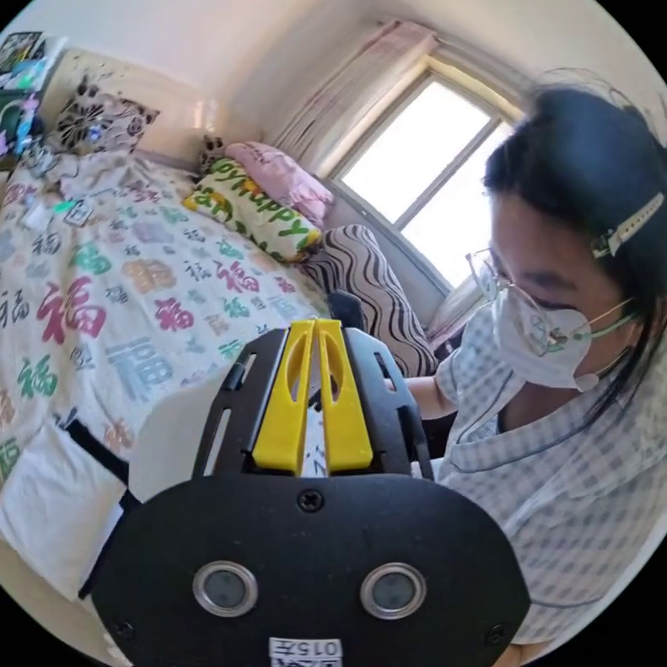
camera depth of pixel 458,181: 157.6 cm.
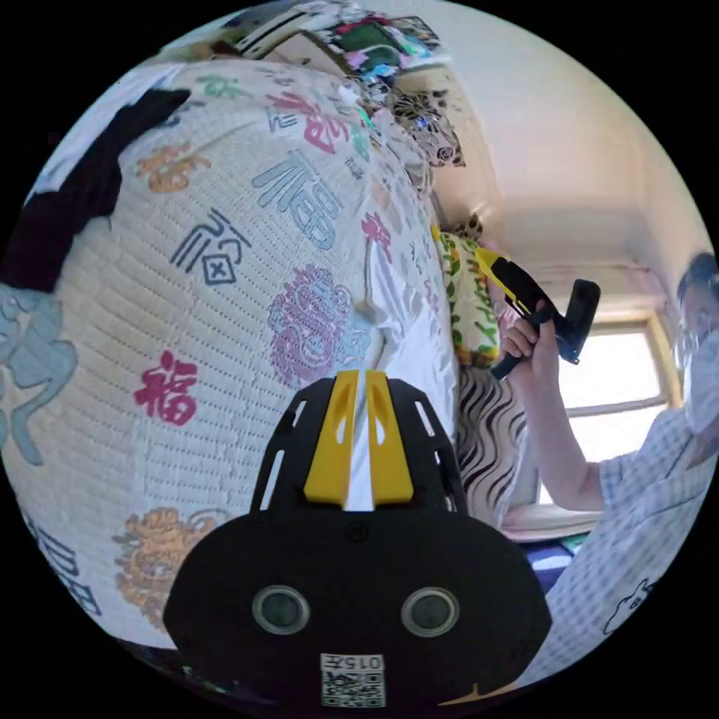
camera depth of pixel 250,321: 17.3 cm.
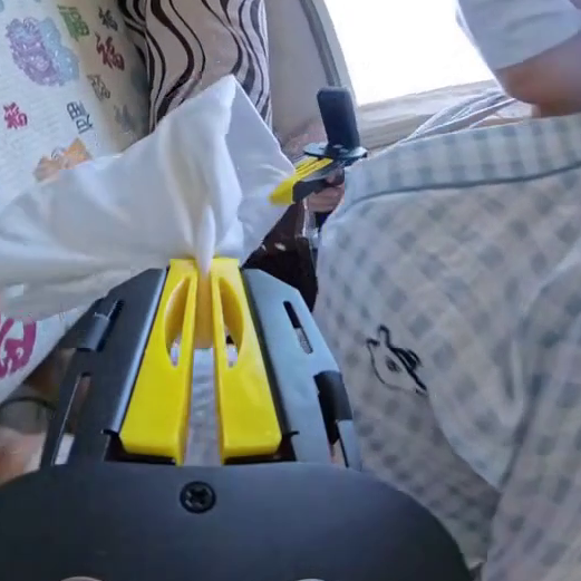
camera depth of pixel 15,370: 33.1 cm.
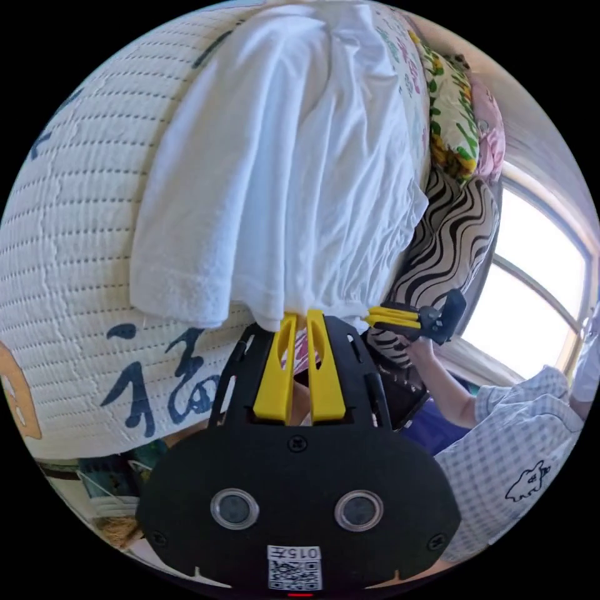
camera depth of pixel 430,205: 69.1 cm.
